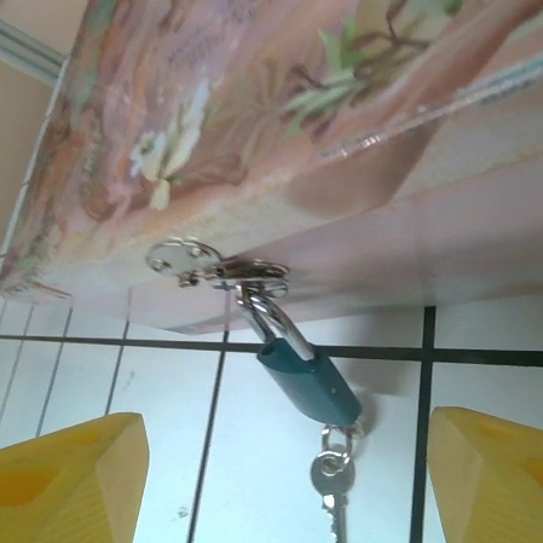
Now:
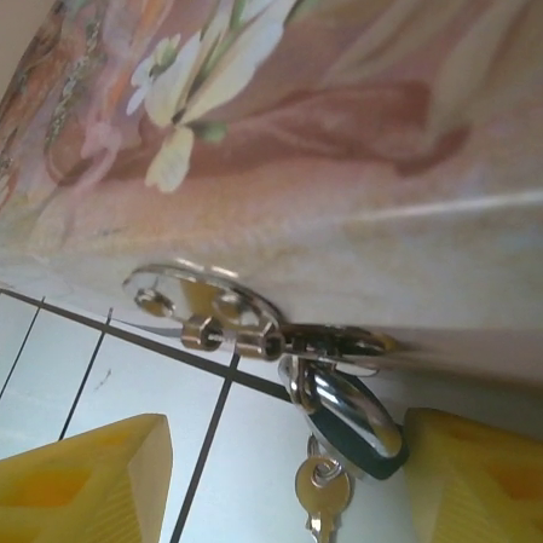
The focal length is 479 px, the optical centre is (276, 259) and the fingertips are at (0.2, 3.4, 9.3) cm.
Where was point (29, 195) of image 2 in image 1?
[80, 231]
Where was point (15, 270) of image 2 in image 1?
[79, 276]
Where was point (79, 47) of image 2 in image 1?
[88, 137]
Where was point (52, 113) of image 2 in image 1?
[80, 181]
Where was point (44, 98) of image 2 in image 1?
[70, 173]
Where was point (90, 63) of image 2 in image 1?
[99, 148]
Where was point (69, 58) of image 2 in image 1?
[82, 145]
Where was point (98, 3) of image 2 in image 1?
[95, 107]
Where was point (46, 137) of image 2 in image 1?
[81, 197]
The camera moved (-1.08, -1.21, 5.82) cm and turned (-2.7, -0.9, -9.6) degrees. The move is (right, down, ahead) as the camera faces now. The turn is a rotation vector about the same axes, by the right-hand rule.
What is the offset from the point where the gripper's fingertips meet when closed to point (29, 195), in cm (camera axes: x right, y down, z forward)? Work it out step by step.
Same point in image 1: (80, 231)
Lens distortion: small
Without the rotation = (80, 231) rotated by (2.7, 0.9, 9.6) degrees = (97, 177)
Disparity in x = 97 - 29 = 68 px
Pixels from centre = 97 - 276 = -179 px
Depth = (focal length · move right - pixels from centre · move ahead) / disparity = (479 · (-1.08) - (-179) · 5.82) / 68 = (-517.32 - (-1041.78)) / 68 = 524.46 / 68 = 7.7 cm
Right of the camera = (x - centre x) · depth / focal length = (29 - 276) · 7.7 / 479 = -4.0 cm
Down from the camera = (y - centre y) · depth / focal length = (195 - 259) · 7.7 / 479 = -1.0 cm
From the fingertips = (right, down, depth) - fingertips = (-4.0, -1.0, 7.7) - (0.2, 3.4, 9.3) = (-4.2, -4.4, -1.6) cm
Between the fingers? no
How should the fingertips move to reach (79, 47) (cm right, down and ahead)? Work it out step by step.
Same point in image 1: (88, 137)
Lens distortion: small
Without the rotation = (88, 137) rotated by (2.7, 0.9, 9.6) degrees = (119, 84)
Disparity in x = 119 - 79 = 40 px
Pixels from centre = 119 - 276 = -157 px
Depth = (focal length · move right - pixels from centre · move ahead) / disparity = (479 · (-1.08) - (-157) · 5.82) / 40 = (-517.32 - (-913.74)) / 40 = 396.42 / 40 = 9.9 cm
Right of the camera = (x - centre x) · depth / focal length = (79 - 276) · 9.9 / 479 = -4.1 cm
Down from the camera = (y - centre y) · depth / focal length = (47 - 259) · 9.9 / 479 = -4.4 cm
From the fingertips = (right, down, depth) - fingertips = (-4.1, -4.4, 9.9) - (0.2, 3.4, 9.3) = (-4.3, -7.8, 0.6) cm
Between the fingers? no
